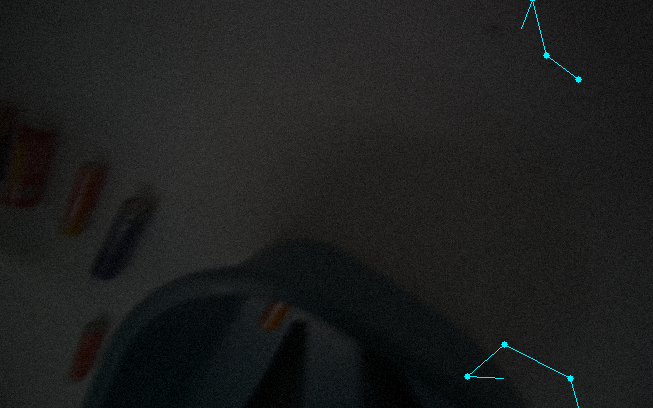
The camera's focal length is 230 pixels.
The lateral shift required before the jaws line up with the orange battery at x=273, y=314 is 3 cm to the left.
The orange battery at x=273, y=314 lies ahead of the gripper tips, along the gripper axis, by 2 cm.
